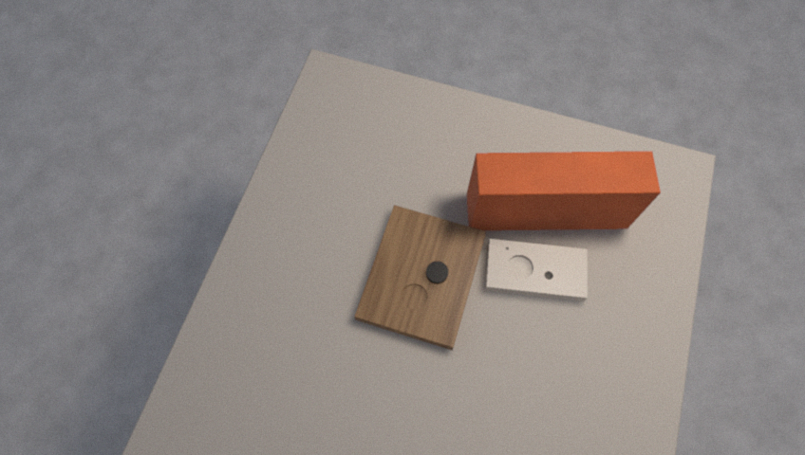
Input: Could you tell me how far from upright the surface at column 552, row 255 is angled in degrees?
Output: about 90°
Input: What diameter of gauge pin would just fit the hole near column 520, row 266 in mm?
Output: about 31 mm
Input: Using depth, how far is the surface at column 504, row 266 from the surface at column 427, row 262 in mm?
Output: about 91 mm
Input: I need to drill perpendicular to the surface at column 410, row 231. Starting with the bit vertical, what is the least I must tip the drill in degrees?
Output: about 0°
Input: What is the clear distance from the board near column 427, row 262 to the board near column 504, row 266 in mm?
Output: about 6 mm
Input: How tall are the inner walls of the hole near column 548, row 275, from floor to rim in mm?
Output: about 12 mm
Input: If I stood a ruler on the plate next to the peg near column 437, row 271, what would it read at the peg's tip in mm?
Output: about 7 mm
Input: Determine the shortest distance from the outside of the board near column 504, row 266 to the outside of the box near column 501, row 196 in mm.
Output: about 16 mm
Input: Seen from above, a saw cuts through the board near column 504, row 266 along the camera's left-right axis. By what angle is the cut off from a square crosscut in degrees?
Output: about 84°
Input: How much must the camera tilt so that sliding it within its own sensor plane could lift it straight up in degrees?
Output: about 67°
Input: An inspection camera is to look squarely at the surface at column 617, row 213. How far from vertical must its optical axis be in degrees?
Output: about 90°
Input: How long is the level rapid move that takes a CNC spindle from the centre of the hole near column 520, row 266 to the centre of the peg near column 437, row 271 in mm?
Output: about 99 mm
